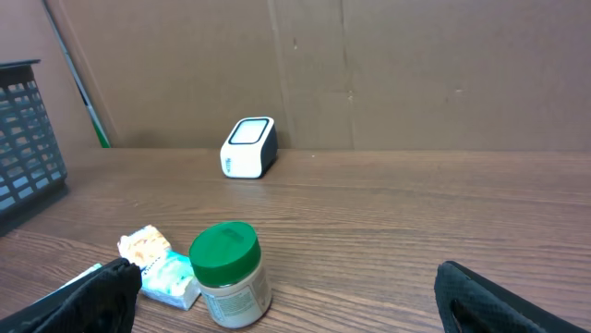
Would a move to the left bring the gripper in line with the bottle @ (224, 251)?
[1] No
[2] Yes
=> 2
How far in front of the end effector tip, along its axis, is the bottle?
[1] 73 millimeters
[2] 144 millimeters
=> 2
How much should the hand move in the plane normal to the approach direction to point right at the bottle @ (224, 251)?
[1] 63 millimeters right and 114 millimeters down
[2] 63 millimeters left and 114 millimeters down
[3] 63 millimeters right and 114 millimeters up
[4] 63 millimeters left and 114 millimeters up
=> 2
